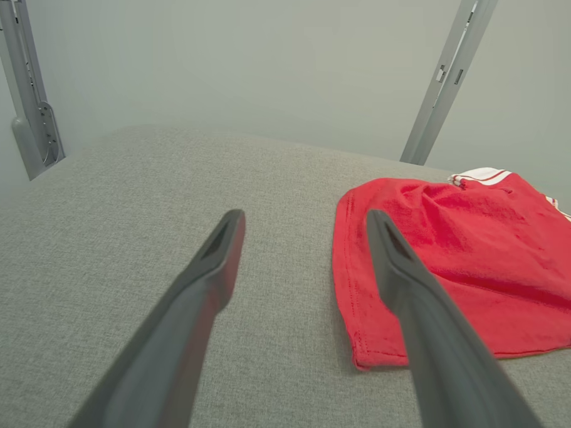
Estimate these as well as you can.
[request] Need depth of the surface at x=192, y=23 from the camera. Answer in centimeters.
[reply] Close to 66.4 cm.
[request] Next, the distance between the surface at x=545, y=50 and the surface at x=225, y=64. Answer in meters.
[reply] Estimated: 0.740 m.
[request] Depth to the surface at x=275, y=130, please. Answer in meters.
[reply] Roughly 0.799 m from the viewpoint.
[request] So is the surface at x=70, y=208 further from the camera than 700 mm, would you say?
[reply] No
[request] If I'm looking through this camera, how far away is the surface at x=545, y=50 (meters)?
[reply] Looks like 0.647 m.
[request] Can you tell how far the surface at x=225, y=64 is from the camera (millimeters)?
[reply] About 712 mm.
